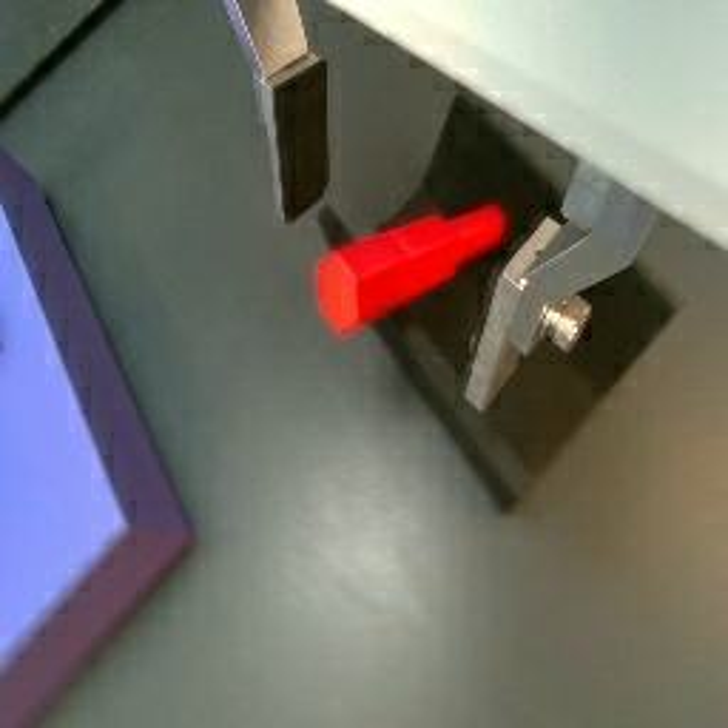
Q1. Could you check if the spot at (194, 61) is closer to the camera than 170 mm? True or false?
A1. False.

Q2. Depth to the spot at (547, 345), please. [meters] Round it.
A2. 0.20 m.

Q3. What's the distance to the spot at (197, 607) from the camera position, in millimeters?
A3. 211 mm.

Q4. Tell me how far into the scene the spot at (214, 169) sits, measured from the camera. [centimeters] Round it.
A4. 28 cm.

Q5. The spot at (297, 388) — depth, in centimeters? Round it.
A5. 23 cm.

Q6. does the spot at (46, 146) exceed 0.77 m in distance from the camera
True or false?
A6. False.

